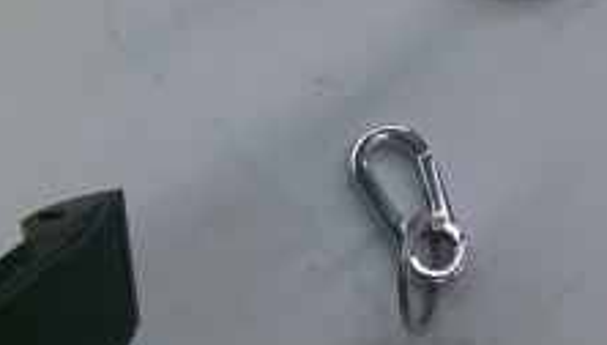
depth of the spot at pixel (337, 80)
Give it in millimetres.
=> Approximately 184 millimetres
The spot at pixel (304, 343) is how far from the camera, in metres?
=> Approximately 0.156 metres
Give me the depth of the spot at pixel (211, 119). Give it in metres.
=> Approximately 0.182 metres
